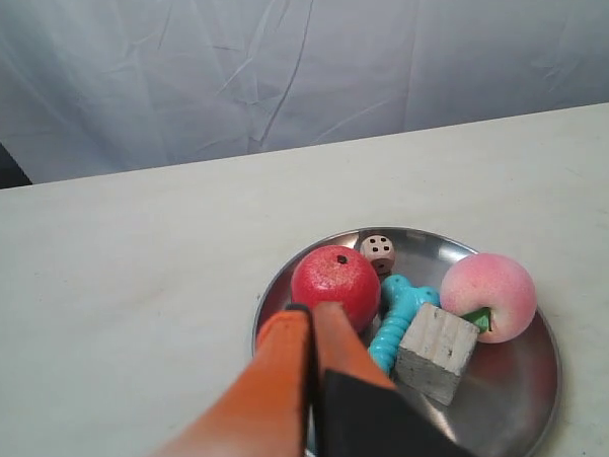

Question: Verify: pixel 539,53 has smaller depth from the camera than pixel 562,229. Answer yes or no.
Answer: no

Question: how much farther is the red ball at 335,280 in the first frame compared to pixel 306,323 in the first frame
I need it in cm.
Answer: approx. 32.3 cm

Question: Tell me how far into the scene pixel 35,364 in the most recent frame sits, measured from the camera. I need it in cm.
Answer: approx. 45.1 cm

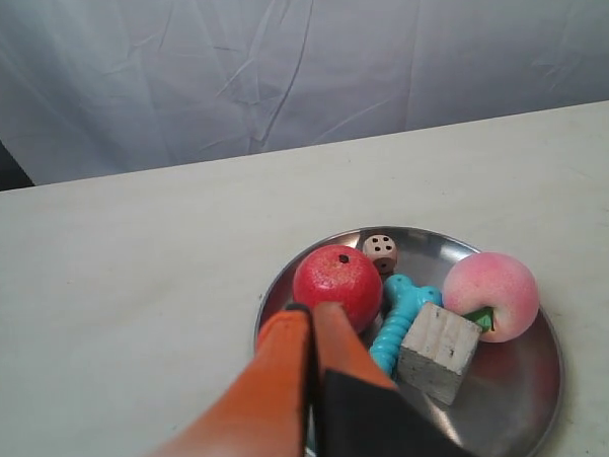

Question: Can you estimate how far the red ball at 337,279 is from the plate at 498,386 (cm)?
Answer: approx. 16.2 cm

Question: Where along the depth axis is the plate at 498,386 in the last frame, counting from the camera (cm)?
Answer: approx. 43.0 cm

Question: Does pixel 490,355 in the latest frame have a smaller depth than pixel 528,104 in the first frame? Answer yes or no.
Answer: yes

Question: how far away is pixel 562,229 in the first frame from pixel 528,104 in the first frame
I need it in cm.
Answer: approx. 43.7 cm

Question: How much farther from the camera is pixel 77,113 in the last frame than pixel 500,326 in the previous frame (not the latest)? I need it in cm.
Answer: 34.2 cm

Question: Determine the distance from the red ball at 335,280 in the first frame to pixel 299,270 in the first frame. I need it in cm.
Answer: approx. 4.0 cm

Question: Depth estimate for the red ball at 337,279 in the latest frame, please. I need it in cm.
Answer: approx. 42.7 cm

